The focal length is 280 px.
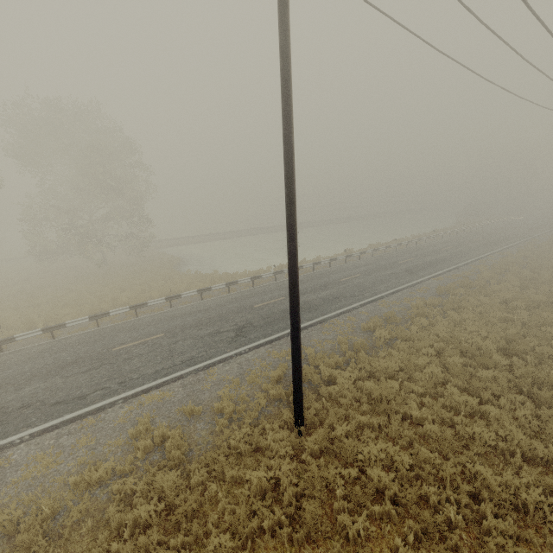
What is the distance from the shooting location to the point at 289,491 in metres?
6.11

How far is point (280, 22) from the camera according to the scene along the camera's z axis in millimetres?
5184

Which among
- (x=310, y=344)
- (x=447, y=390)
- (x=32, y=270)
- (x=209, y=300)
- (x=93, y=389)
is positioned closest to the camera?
(x=447, y=390)

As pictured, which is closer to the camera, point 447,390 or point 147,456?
point 147,456

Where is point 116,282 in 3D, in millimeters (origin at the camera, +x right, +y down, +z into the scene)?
(-14320, 502, 24703)

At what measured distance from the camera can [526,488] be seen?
5.83 meters

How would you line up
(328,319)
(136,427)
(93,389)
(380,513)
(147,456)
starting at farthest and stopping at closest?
1. (328,319)
2. (93,389)
3. (136,427)
4. (147,456)
5. (380,513)

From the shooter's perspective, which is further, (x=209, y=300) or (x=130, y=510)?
(x=209, y=300)

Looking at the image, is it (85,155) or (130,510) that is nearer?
(130,510)

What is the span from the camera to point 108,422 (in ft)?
28.4

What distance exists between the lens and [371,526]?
5.38m

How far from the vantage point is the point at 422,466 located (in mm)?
6531

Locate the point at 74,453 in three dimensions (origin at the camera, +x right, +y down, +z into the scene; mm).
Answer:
(-5567, 4875, 7629)

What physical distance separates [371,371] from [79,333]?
48.0 feet

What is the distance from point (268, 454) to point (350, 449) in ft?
6.85

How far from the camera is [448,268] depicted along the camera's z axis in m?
22.2

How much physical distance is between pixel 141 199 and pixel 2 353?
22.1 metres

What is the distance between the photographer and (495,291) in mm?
16812

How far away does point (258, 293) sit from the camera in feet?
62.0

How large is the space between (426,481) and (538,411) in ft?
15.0

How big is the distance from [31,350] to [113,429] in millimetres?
8278

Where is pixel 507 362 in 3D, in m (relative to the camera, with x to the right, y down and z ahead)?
(8.34, 3.10, 9.98)

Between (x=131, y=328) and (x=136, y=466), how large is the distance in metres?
8.79
